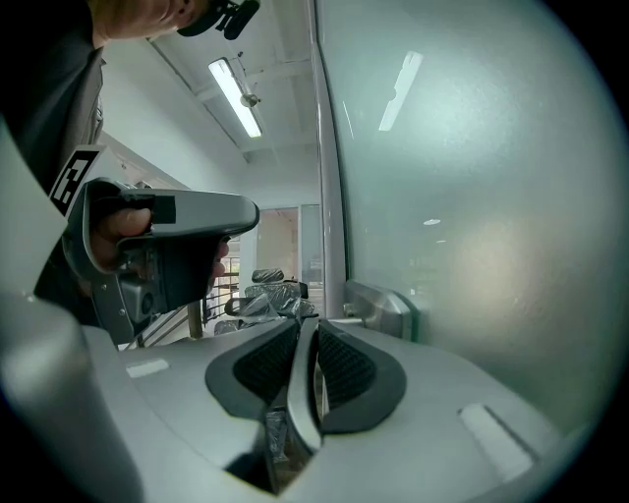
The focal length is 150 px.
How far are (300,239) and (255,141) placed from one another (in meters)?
2.46

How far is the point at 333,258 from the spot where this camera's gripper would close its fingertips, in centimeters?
16.8

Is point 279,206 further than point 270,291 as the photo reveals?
Yes

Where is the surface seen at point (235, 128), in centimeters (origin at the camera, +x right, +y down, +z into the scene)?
(-153.3, -245.7, 231.0)

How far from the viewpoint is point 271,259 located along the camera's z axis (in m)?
3.56

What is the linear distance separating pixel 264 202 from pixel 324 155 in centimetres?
334.4

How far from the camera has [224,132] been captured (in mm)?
2323

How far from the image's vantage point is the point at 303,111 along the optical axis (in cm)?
211.5

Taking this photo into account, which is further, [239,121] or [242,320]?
[239,121]

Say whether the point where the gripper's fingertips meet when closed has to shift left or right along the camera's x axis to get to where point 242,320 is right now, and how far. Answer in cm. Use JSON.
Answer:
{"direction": "left", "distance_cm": 52.5}

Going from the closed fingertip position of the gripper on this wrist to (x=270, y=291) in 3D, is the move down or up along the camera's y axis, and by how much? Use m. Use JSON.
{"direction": "down", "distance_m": 0.386}

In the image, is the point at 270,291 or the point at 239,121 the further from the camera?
the point at 239,121

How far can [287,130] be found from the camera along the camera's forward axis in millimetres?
2564

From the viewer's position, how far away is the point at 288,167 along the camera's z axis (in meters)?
3.30

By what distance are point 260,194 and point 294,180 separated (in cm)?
86.1

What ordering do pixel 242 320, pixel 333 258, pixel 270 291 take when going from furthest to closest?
pixel 270 291, pixel 242 320, pixel 333 258

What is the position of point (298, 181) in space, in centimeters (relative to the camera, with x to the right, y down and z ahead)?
(-30.6, -159.3, 326.1)

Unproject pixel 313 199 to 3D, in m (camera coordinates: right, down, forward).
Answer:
(0.033, -1.102, 3.179)

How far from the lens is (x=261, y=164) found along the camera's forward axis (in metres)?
3.39

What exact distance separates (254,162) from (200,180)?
172.3 centimetres

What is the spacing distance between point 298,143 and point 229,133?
5.021 ft

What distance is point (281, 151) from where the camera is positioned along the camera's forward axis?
3296 millimetres

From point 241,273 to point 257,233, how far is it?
1026 mm

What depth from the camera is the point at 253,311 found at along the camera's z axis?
1070mm

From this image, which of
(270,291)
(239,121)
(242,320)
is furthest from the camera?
(239,121)

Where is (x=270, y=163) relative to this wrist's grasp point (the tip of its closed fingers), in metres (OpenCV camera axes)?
(-1.012, -2.218, 3.252)

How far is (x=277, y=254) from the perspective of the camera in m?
3.65
